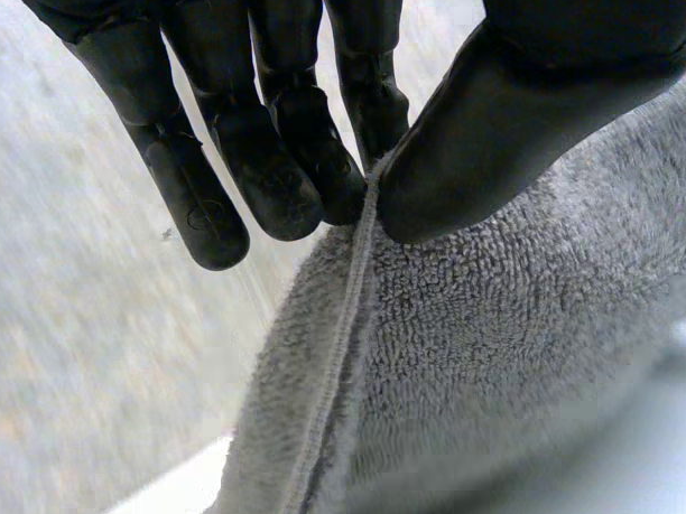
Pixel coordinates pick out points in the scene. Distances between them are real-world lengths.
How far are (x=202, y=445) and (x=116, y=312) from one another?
0.654ft

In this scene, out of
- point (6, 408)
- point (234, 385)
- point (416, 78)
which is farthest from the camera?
point (416, 78)

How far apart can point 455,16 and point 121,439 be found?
92.1 cm

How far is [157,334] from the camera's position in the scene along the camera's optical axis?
1.804 ft

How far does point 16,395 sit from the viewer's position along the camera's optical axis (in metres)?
0.476

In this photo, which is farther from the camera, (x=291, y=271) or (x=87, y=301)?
(x=291, y=271)

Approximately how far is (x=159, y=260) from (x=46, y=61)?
269 millimetres

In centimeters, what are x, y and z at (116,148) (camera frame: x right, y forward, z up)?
(-28.4, 55.1, 13.6)

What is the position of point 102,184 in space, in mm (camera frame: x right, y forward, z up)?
(-295, 540, 89)

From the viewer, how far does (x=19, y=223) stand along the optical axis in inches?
19.50

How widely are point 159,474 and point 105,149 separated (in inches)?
15.95

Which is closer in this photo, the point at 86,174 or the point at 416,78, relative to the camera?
the point at 86,174

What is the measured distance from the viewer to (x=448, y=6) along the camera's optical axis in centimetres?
86.6

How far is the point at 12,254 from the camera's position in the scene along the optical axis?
0.489 meters

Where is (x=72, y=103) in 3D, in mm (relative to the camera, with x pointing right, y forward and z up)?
(-328, 533, 186)

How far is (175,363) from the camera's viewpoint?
21.88 inches

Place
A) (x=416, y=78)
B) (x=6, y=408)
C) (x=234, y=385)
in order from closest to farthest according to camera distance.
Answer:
(x=6, y=408), (x=234, y=385), (x=416, y=78)

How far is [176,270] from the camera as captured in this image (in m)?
0.570

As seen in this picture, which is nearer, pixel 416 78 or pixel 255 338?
pixel 255 338

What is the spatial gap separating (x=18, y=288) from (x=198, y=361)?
217 mm

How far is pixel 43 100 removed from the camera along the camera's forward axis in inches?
20.43

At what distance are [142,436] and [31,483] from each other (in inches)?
4.46

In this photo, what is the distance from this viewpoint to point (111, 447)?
512 mm
